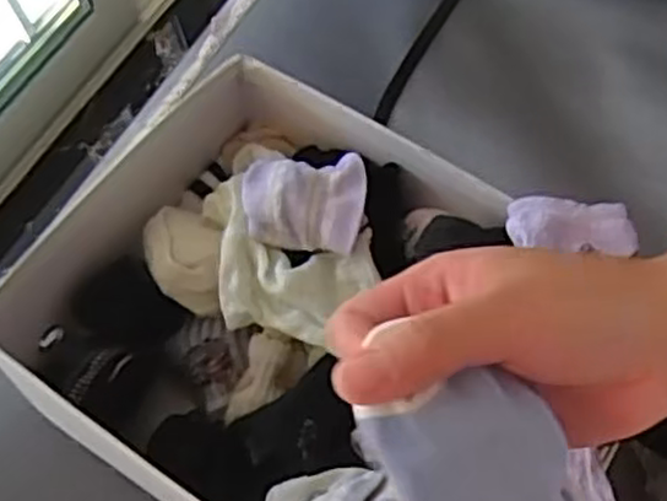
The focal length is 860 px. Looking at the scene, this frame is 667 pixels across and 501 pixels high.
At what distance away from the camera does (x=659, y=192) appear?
576mm

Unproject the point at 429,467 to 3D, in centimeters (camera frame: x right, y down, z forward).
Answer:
(2.8, 6.3, 25.1)

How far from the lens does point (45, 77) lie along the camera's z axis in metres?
1.17

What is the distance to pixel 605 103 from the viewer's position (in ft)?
2.04

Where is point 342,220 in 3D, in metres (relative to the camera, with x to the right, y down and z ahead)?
(0.005, -0.016, 0.447)

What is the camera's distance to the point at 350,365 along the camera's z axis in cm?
25.2

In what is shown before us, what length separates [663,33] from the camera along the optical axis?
2.100ft

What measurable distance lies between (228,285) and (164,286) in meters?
0.04

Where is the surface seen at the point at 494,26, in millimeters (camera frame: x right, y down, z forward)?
(123, -171, 654)

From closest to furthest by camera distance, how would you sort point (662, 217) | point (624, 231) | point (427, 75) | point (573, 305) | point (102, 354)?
point (573, 305) → point (624, 231) → point (102, 354) → point (662, 217) → point (427, 75)

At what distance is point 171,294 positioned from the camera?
47.6 centimetres

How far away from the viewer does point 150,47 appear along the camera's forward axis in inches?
49.22

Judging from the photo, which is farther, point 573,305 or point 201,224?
point 201,224

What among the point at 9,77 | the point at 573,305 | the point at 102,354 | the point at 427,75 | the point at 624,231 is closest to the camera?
the point at 573,305

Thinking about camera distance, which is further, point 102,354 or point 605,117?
point 605,117

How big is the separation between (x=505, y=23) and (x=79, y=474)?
43.8 centimetres

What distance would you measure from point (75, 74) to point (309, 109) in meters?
0.80

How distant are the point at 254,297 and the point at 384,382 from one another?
216 millimetres

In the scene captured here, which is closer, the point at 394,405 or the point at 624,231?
the point at 394,405

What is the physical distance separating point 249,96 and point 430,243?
0.15 metres

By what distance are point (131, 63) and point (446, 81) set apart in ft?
2.36

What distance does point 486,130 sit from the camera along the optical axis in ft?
2.01

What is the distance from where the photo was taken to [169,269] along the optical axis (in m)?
0.47
